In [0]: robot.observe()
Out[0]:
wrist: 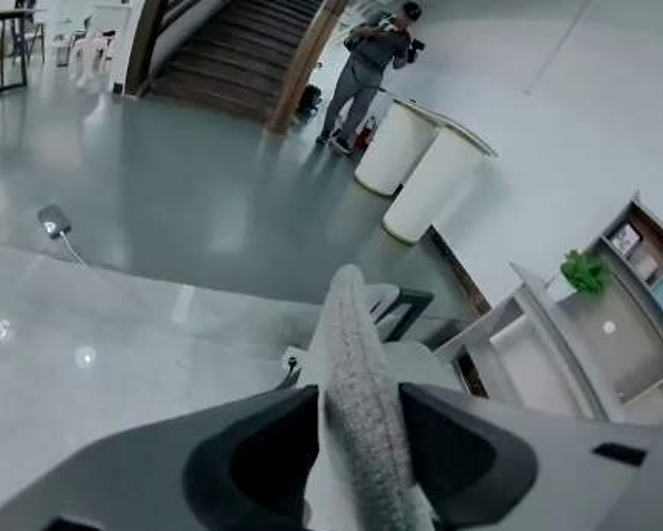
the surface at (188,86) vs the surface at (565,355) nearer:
The surface at (565,355)
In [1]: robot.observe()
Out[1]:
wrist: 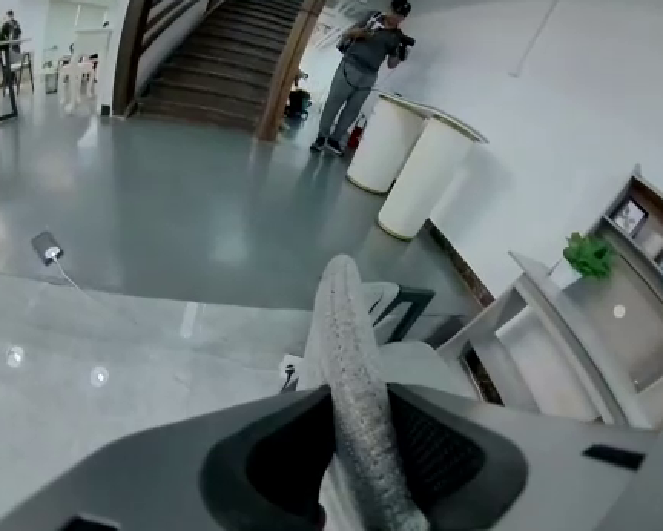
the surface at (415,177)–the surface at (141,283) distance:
1.300 m
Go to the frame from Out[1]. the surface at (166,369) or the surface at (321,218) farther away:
The surface at (321,218)
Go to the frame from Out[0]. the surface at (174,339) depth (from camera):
0.701 m
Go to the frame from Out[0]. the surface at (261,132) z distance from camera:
1.809 m
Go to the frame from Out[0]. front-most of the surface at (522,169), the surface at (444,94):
The surface at (522,169)
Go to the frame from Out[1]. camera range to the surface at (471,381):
1.069 m
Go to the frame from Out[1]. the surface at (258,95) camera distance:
2.050 m
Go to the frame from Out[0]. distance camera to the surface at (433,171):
1.155 m
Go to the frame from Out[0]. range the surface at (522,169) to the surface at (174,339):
1.896 m
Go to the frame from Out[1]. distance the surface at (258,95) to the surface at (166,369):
2.504 m
